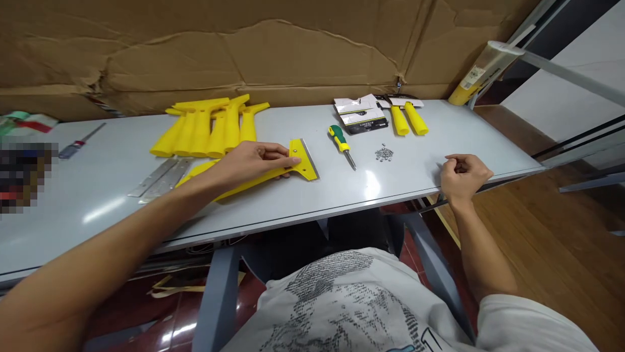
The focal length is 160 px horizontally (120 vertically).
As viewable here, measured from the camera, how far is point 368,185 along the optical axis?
299 mm

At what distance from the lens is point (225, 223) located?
312 mm

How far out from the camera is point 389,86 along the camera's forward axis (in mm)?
414

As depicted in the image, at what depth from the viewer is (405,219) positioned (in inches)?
17.43

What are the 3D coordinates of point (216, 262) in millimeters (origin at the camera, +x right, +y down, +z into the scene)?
(-216, 269, 458)

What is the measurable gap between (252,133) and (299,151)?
15.3 cm

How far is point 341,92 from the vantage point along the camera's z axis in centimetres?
42.6

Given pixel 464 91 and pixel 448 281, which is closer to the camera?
pixel 448 281

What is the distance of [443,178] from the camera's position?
25.5 centimetres

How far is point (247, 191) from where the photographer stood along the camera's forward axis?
33.4cm

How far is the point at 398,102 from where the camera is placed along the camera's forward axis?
39.7 cm

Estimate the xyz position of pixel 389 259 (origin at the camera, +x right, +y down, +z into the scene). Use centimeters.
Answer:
(20.2, 29.9, 39.4)

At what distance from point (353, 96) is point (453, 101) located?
1.058ft

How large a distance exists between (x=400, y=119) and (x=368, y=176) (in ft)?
0.738

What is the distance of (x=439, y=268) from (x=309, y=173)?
417 millimetres

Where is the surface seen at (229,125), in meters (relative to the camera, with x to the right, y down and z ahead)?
(-0.165, -0.140, 0.398)

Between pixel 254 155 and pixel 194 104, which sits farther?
pixel 194 104

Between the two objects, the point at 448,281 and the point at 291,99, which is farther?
the point at 291,99

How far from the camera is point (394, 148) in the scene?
1.105 feet

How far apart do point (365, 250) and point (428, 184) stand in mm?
291

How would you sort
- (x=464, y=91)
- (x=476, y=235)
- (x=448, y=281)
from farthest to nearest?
(x=464, y=91), (x=448, y=281), (x=476, y=235)

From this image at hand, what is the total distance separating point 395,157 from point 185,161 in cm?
42.3

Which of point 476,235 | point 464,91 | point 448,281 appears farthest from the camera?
point 464,91
